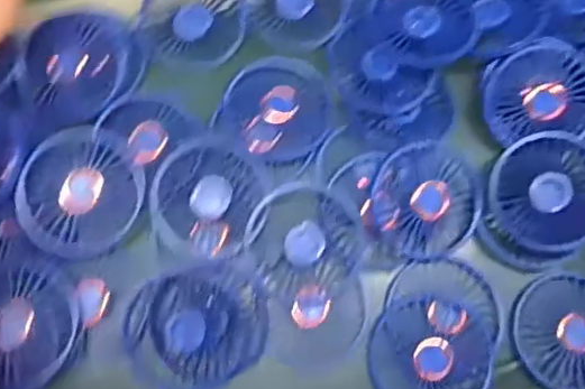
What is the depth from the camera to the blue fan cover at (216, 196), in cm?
50.3
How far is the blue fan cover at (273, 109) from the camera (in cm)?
52.6
